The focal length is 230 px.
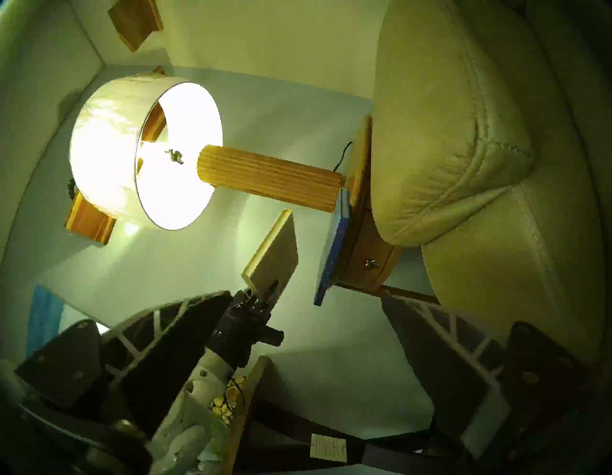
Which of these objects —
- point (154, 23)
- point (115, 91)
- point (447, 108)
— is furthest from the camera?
point (154, 23)

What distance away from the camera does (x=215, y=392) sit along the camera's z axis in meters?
0.283

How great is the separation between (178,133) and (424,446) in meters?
1.565

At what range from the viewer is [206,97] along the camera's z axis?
2.327 ft

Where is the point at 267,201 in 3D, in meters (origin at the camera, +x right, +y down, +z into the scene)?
(-0.159, -0.145, 1.053)

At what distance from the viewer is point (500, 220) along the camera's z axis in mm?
136

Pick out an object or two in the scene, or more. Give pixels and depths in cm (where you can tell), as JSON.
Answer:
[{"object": "turquoise book", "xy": [330, 255], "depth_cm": 40.5}, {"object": "white book", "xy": [275, 262]}]

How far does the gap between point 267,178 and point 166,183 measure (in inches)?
21.24

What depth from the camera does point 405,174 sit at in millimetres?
175

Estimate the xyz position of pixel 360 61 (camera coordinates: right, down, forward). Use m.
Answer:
(0.287, -0.847, 1.056)

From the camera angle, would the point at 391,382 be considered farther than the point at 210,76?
No

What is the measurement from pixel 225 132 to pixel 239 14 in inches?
22.85

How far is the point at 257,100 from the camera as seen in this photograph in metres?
1.231

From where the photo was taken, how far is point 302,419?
0.694 m

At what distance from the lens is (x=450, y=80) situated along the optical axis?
0.126 metres

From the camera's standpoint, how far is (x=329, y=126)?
119.5cm

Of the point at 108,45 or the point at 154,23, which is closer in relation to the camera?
the point at 154,23

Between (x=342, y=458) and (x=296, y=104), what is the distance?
1.494 meters
